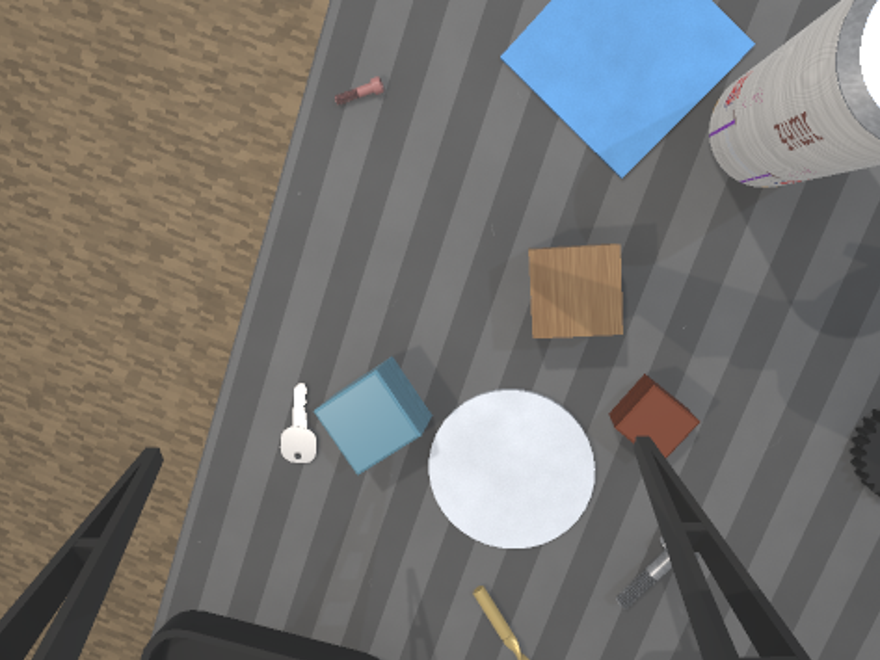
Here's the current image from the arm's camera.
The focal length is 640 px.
Input: Which way is the bolt at column 646, row 579, left or right of the gripper jaws?
Output: Going by the photo, right.
Input: Operator question: is the bolt at column 361, row 92 on the right of the gripper? (Y/N)
Output: N
Input: how far in front of the tool tip is the block at column 374, row 415, along the approach
Output: Estimated 0.122 m.
Input: Am I, at my fingertips, closer than 0.5 m to the key? (Y/N)
Output: Y
